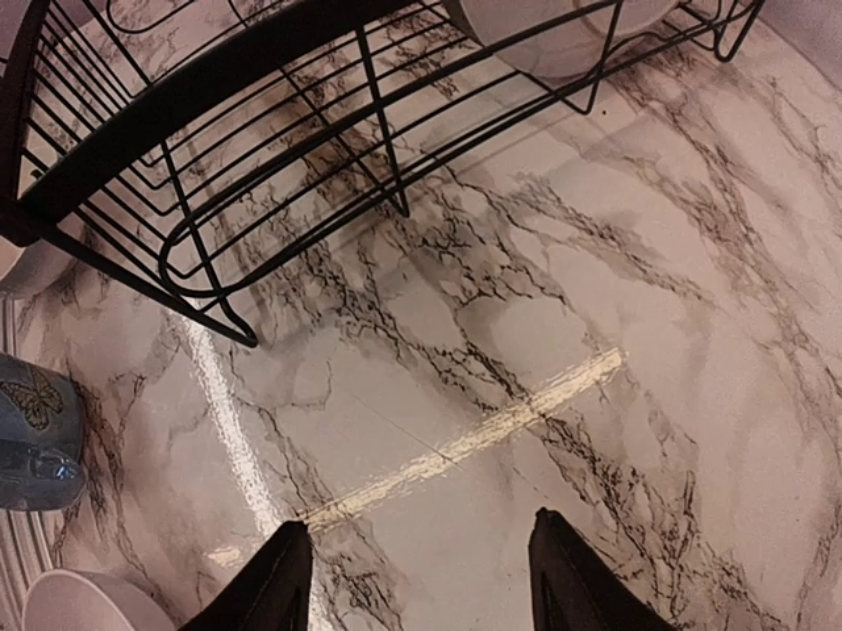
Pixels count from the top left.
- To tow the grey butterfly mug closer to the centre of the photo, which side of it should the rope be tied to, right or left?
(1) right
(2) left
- (1) right
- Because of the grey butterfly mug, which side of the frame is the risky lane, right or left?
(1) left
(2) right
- (1) left
